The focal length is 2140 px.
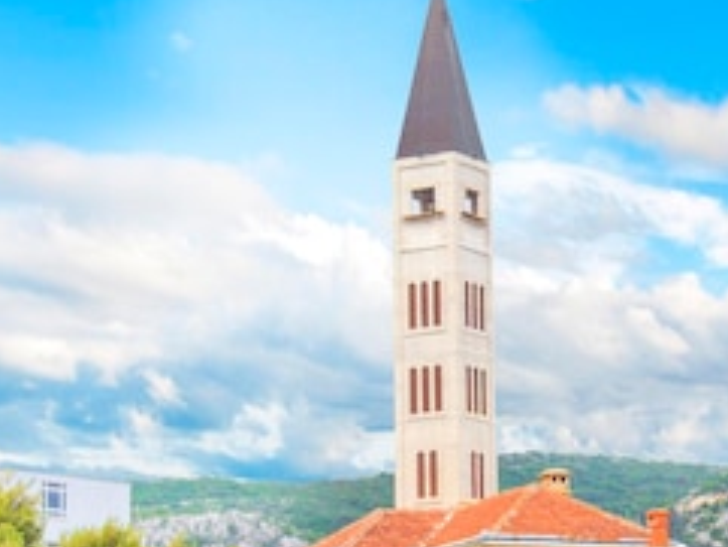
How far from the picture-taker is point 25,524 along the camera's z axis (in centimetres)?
6363

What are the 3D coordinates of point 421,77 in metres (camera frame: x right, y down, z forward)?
(2.03, -6.90, 75.93)

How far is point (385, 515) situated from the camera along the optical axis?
187 ft

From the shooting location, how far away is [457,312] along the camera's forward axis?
71521mm

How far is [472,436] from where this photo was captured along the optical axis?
2812 inches

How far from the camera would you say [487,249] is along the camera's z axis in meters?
73.3

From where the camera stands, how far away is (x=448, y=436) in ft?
233

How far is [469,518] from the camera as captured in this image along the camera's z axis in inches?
2096

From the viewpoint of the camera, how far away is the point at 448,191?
72.3m

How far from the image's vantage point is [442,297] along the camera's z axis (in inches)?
2823

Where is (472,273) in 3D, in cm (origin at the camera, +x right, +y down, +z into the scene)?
(368, 0, 7250)
